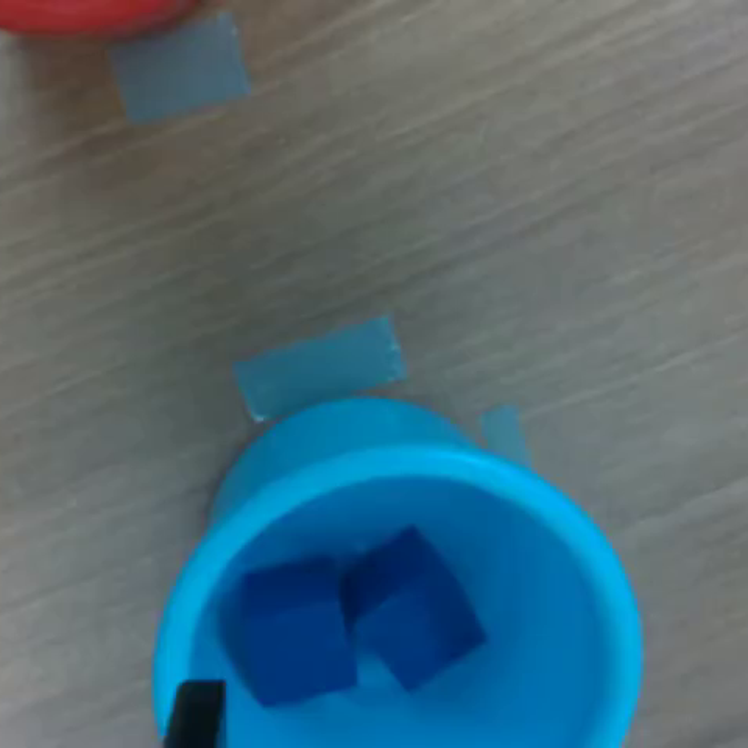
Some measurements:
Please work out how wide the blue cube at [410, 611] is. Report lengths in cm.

3.0cm

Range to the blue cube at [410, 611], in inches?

9.5in

